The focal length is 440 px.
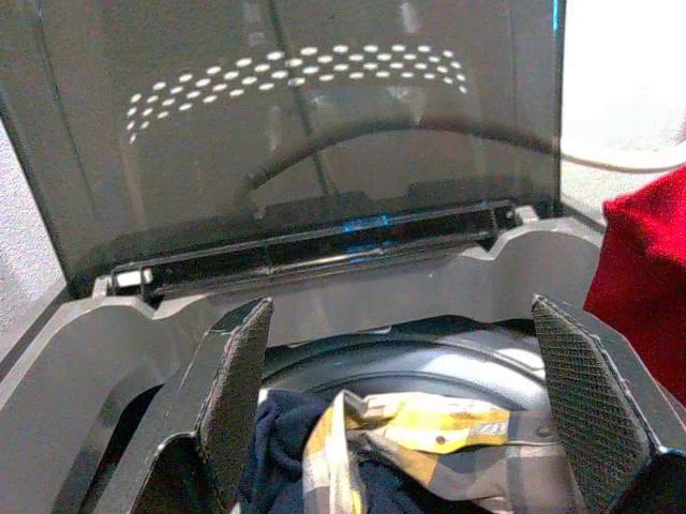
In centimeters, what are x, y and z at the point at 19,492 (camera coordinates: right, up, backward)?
(-18.0, -13.1, -24.1)

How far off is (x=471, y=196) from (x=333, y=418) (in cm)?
22.5

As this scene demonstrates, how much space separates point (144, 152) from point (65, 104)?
0.190 feet

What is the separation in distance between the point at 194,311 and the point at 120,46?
0.197 metres

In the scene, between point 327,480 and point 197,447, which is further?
point 327,480

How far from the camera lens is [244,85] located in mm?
319

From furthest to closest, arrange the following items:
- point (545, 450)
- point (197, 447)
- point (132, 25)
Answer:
point (545, 450) → point (132, 25) → point (197, 447)

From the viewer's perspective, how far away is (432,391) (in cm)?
43.4

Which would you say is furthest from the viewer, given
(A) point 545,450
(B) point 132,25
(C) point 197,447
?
(A) point 545,450

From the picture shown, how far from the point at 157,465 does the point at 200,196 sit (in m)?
0.313

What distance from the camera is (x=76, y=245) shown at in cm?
34.7

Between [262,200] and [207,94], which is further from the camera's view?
[262,200]

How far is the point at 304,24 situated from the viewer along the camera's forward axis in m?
0.306

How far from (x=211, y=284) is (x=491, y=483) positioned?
27.4cm

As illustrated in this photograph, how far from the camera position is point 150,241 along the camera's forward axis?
0.359 m

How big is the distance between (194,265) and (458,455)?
0.896 ft

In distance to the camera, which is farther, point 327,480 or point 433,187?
point 433,187

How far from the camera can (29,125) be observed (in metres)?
0.307

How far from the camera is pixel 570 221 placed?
359 mm

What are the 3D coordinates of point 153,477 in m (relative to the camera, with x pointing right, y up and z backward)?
(-0.027, -0.032, -0.062)

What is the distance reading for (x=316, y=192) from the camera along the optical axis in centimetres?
36.9

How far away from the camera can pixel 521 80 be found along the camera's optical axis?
0.350m

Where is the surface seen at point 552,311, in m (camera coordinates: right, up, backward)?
(0.047, -0.013, -0.098)
